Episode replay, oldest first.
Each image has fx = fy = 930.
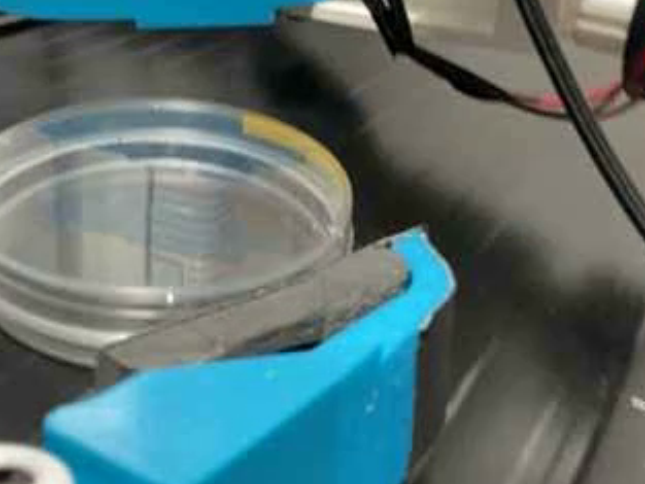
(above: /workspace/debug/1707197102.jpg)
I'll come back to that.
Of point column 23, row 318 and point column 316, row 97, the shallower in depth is point column 23, row 318.
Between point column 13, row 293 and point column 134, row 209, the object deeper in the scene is point column 134, row 209.
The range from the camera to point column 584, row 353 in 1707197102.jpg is 22.6 centimeters.
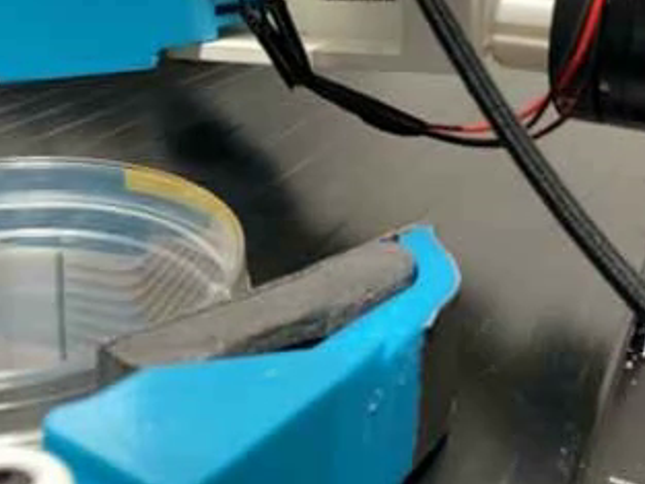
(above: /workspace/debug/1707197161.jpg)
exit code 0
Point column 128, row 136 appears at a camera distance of 32.9 centimeters.
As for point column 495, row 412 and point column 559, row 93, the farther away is point column 559, row 93.
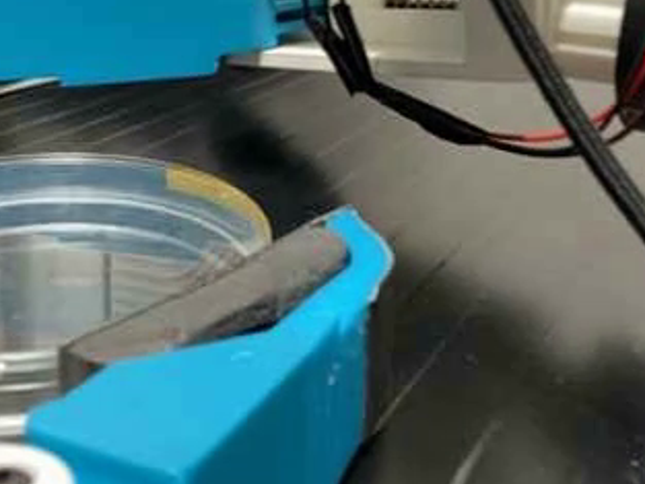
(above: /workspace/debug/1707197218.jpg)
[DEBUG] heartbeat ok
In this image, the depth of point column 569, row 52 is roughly 23.4 centimeters.
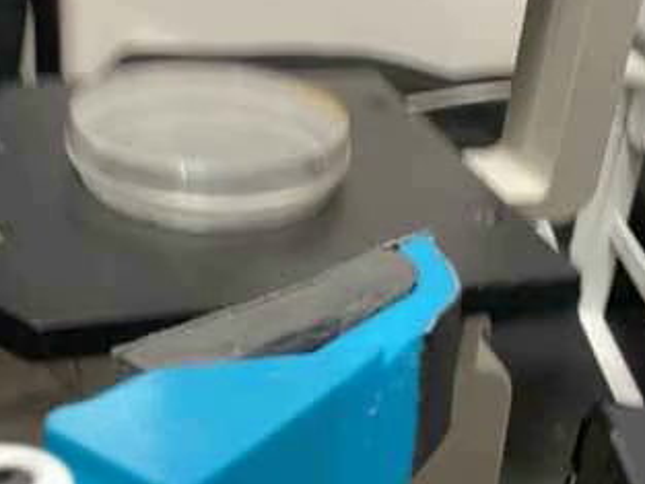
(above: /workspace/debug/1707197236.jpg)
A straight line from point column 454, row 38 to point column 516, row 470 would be 81.5 centimeters long.
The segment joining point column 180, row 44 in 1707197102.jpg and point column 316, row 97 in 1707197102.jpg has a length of 7.7 centimeters.
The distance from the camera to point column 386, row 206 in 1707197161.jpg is 28.0 centimeters.
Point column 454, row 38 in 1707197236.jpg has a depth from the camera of 116.1 centimeters.
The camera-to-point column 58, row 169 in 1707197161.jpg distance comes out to 23.2 centimeters.
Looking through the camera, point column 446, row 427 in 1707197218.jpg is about 17.9 centimeters away.
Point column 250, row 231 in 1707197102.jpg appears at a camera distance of 24.4 centimeters.
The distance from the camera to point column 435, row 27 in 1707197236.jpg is 115.5 centimeters.
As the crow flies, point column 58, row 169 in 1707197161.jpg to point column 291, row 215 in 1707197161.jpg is 7.0 centimeters.
